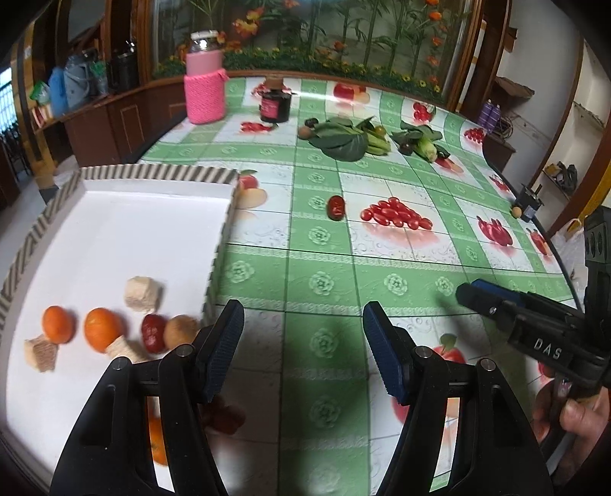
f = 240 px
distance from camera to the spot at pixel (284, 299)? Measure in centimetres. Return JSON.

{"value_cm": 17.6}

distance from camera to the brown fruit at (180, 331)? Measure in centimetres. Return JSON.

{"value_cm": 12.2}

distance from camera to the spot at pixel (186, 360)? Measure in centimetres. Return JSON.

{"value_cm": 6.7}

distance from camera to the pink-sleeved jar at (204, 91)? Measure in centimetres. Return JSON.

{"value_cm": 32.2}

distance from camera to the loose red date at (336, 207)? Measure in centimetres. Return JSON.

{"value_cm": 23.1}

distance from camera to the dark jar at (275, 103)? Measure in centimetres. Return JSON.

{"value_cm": 36.6}

